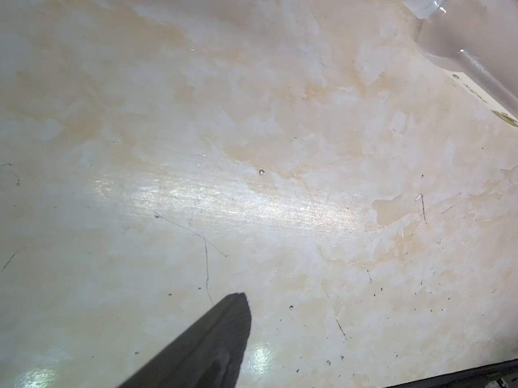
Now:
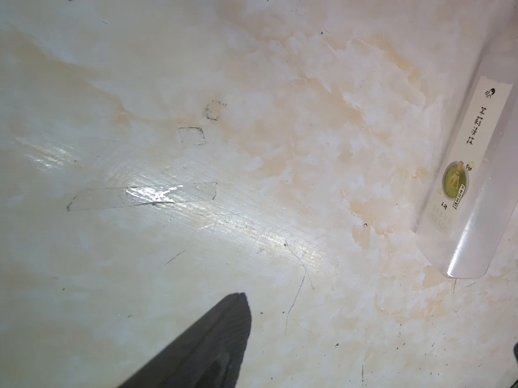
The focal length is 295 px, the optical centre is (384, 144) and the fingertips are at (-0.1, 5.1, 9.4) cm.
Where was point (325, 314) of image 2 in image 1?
[258, 279]
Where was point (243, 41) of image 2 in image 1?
out of view
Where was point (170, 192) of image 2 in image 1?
out of view
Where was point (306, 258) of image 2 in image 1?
[196, 225]
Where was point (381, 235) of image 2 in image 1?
[291, 178]
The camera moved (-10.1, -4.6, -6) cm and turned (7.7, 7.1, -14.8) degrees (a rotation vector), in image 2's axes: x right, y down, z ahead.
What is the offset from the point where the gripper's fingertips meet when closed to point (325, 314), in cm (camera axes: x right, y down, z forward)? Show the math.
Match in image 1: (258, 279)
Lens distortion: small
Corrected for the turn = (258, 279) rotated by (-7.7, -7.1, 14.8) degrees = (160, 294)
Parallax in x = 160 - 325 = -165 px
Pixels from centre = 160 - 384 = -224 px
Depth = (focal length * move right - pixels from centre * move ahead) / parallax = (295 * (-10.1) - (-224) * (-6)) / (-165) = (-2979.5 - 1344) / (-165) = -4323.5 / (-165) = 26.2 cm
Right of the camera ~ -5.3 cm
Down from the camera ~ 14.1 cm
Offset = (right, down, depth) - fingertips = (-5.3, 14.1, 26.2) - (-0.1, 5.1, 9.4) = (-5.2, 9.0, 16.8) cm
If I closed now, would that point be between the fingertips? no
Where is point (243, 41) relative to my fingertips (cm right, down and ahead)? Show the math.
Match in image 1: out of view, so can't triangulate
Depth ~ 16.9 cm
Right of the camera ~ -8.1 cm
Down from the camera ~ -5.5 cm
Offset = (right, down, depth) - fingertips = (-8.1, -5.5, 16.9) - (-0.1, 5.1, 9.4) = (-8.0, -10.6, 7.5) cm
If I closed now, would that point be between the fingertips? no
